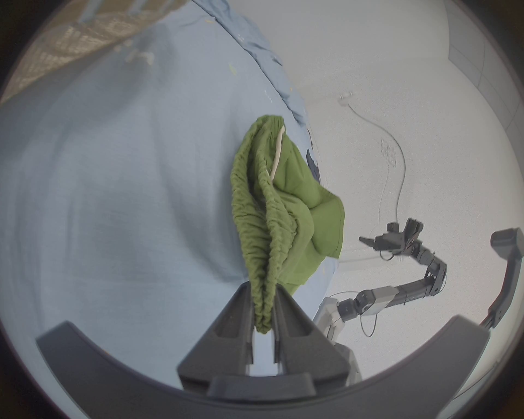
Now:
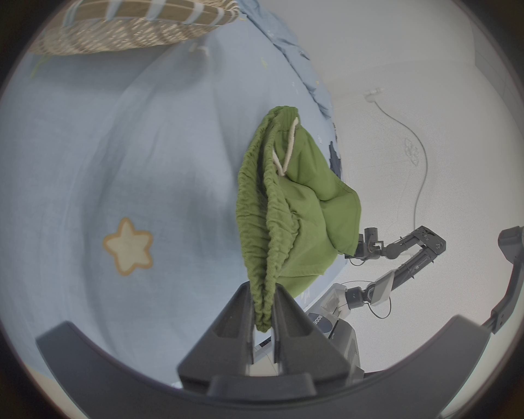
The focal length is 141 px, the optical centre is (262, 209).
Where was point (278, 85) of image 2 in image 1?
[249, 94]
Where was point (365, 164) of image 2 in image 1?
[342, 169]
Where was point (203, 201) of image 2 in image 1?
[152, 291]
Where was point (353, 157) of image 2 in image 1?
[330, 162]
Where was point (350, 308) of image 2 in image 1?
[344, 321]
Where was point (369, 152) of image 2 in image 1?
[346, 156]
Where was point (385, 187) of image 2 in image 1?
[364, 190]
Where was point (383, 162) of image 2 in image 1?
[360, 166]
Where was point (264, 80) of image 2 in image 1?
[232, 89]
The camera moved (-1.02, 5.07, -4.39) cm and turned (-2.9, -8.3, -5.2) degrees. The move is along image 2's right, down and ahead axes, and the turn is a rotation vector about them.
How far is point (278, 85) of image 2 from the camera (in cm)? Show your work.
Same point in image 1: (249, 94)
Lens distortion: too large to triangulate
Estimated depth: about 29.6 cm
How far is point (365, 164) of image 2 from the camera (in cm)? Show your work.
Same point in image 1: (342, 169)
Lens distortion: too large to triangulate
Estimated depth: about 86.3 cm
